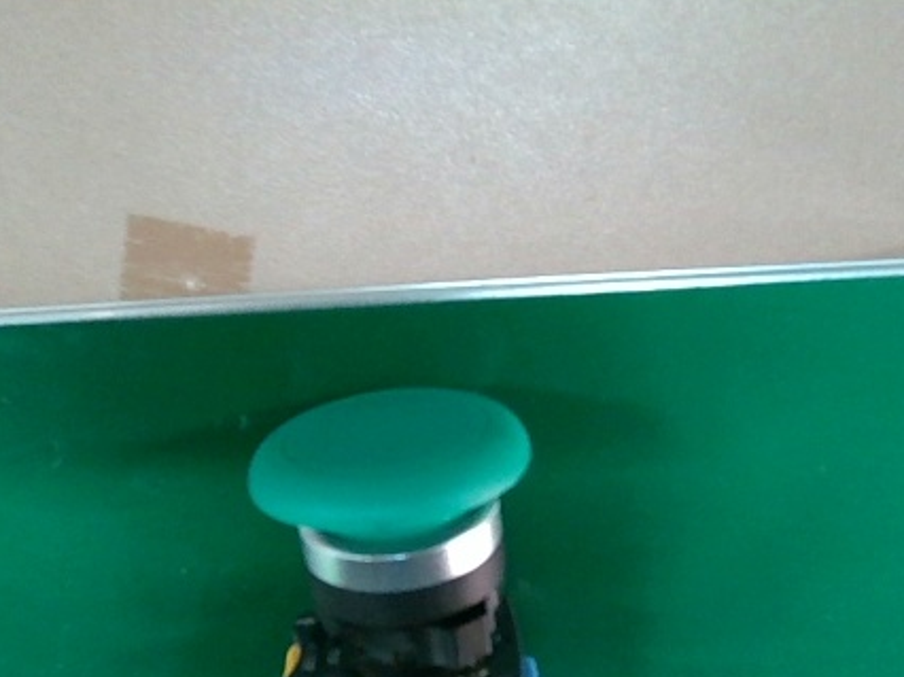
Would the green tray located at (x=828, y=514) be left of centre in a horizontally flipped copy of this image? Yes.
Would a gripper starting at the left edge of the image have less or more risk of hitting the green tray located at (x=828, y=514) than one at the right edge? Less.
